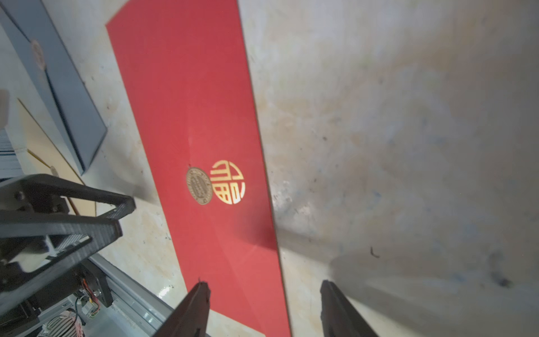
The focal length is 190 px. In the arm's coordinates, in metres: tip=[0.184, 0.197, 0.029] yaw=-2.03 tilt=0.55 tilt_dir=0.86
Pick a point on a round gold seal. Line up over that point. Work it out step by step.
Round gold seal: pixel (199, 184)
Going straight down, the gripper lands at: (283, 262)
Gap right in the picture: about -0.062 m
Gap up in the picture: about 0.034 m
Picture right, in the arm's axes = (cos(yaw), sin(yaw)) = (cos(-2.03), sin(-2.03)) = (-0.443, -0.896)
Picture up, in the arm's axes = (-sin(yaw), cos(yaw)) = (0.896, -0.443)
Move = gap right * picture right + gap up * picture up = -0.062 * (-0.443, -0.896) + 0.034 * (0.896, -0.443) = (0.058, 0.040) m
New position = tip + move = (0.184, 0.197) + (0.058, 0.040) = (0.242, 0.237) m
Distance to move = sqrt(0.058^2 + 0.040^2) = 0.070 m
Already lined up (within 0.02 m)? 0.070 >= 0.02, so no
